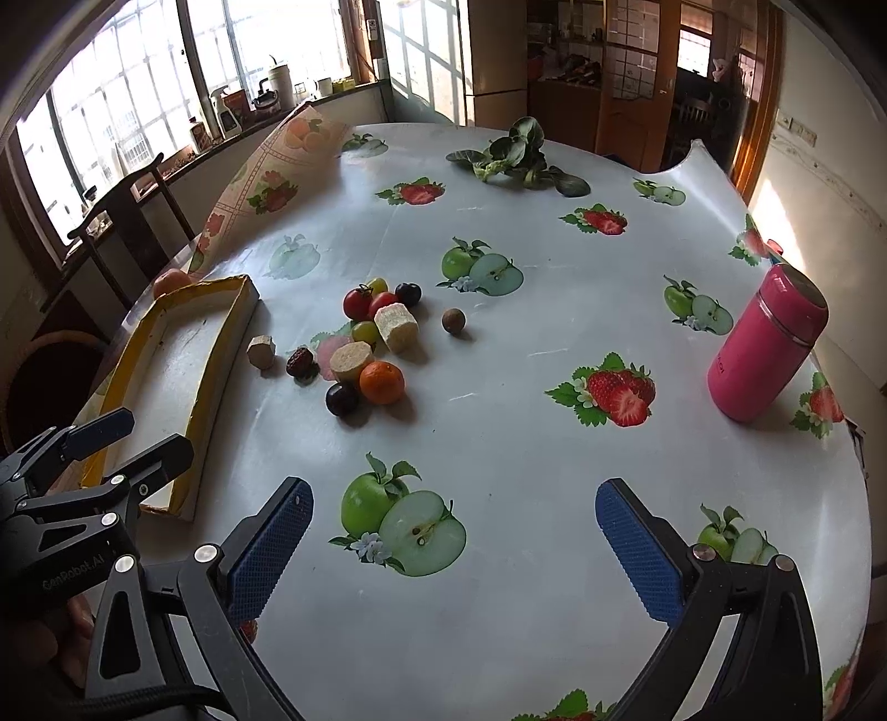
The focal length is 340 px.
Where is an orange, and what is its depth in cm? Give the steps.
Pixel: (383, 386)
Edges: (358, 382), (404, 382)
Apparent span = 404 - 358 = 46 px
Real span ≈ 3.6 cm
Depth = focal length * real span / apparent span = 340 * 3.6 / 46 = 26.6 cm
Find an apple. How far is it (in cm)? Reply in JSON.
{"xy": [420, 532], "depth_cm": 21.2}
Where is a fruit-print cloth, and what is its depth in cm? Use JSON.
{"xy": [300, 148], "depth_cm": 46.8}
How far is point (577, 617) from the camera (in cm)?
16.6
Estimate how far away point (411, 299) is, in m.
0.33
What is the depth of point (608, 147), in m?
1.65
